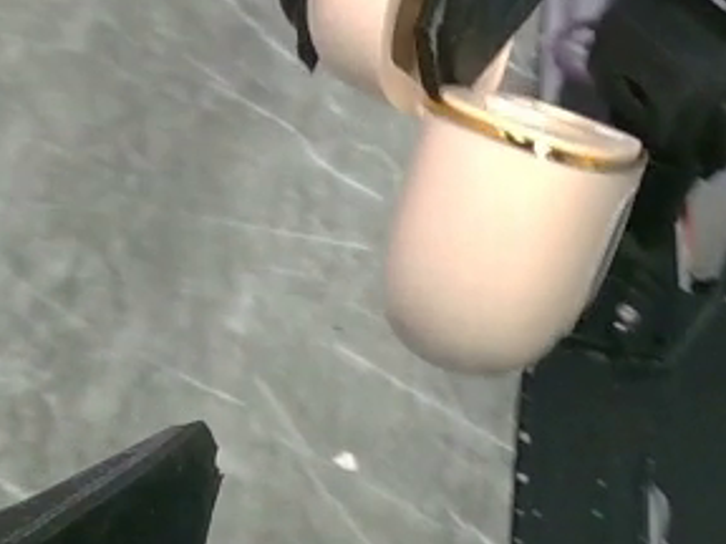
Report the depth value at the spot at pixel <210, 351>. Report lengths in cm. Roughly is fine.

44 centimeters

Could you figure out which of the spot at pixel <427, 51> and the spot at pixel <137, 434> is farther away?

the spot at pixel <137, 434>

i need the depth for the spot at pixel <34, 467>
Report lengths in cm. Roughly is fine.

39 centimeters

